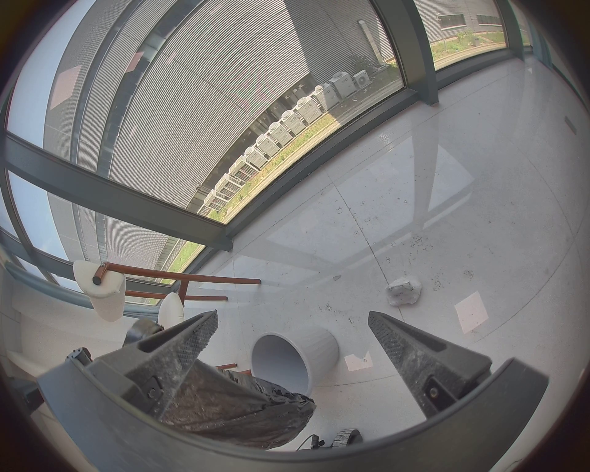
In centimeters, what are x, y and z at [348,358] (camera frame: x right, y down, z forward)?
(19.3, 43.0, 46.4)

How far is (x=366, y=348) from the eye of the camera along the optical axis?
0.44m

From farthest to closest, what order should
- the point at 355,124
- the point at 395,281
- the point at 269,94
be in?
the point at 355,124
the point at 269,94
the point at 395,281

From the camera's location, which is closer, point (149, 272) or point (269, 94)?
point (149, 272)

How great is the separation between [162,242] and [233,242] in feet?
1.87

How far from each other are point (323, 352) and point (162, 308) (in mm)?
647

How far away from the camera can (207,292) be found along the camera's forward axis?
114.2 centimetres

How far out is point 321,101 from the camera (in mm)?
610

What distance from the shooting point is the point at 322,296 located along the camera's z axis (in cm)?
59.6

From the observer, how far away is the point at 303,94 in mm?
580

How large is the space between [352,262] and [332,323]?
238 millimetres

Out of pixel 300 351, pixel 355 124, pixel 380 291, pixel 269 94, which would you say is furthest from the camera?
pixel 355 124

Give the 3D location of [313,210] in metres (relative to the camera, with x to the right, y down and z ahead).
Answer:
(0.090, -0.118, 0.735)

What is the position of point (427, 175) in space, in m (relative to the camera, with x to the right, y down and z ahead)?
(0.492, -0.226, 0.459)

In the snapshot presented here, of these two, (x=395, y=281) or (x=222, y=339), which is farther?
(x=222, y=339)

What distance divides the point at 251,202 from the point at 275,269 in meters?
0.45

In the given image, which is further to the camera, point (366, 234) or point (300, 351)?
point (366, 234)

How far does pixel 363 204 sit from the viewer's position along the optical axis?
1.956ft

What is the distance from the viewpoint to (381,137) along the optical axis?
1.997 feet

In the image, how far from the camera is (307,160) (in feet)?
2.52

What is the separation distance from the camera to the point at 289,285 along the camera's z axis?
704 mm

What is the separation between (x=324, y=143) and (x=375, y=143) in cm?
25.3

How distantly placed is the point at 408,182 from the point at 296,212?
51.7cm
